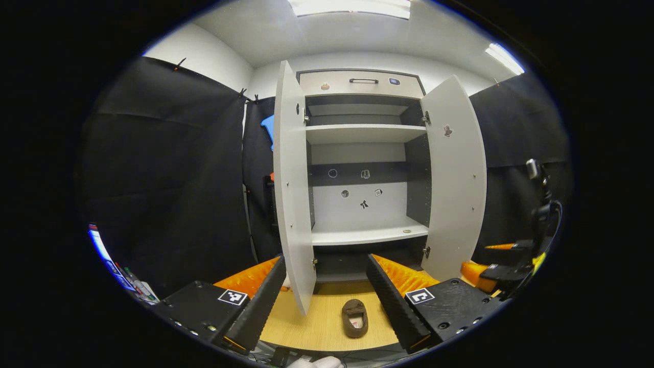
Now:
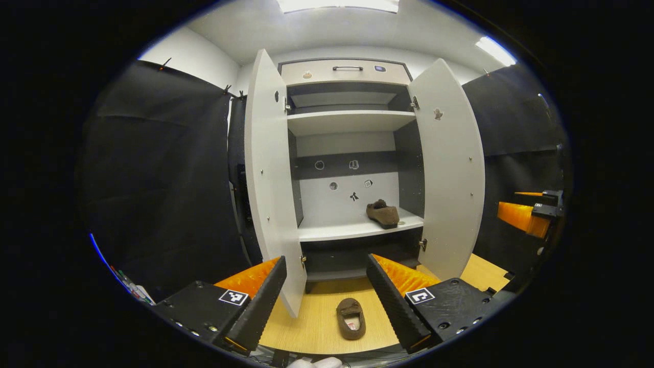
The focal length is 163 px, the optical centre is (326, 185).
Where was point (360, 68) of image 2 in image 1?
[376, 81]
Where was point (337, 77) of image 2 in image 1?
[353, 89]
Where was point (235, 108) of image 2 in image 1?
[250, 111]
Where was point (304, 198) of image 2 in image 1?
[317, 204]
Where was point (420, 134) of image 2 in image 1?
[430, 148]
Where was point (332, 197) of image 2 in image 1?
[343, 204]
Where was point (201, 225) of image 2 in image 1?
[213, 225]
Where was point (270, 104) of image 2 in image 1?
[292, 116]
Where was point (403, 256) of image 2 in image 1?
[407, 262]
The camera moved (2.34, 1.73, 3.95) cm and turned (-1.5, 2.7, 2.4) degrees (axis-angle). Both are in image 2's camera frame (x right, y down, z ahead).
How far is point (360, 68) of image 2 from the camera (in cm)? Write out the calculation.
Match in image 1: (376, 81)
Lens distortion: too large to triangulate
Depth: about 47.3 cm
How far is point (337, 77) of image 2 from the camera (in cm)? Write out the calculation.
Match in image 1: (353, 89)
Lens distortion: too large to triangulate
Depth: about 48.3 cm
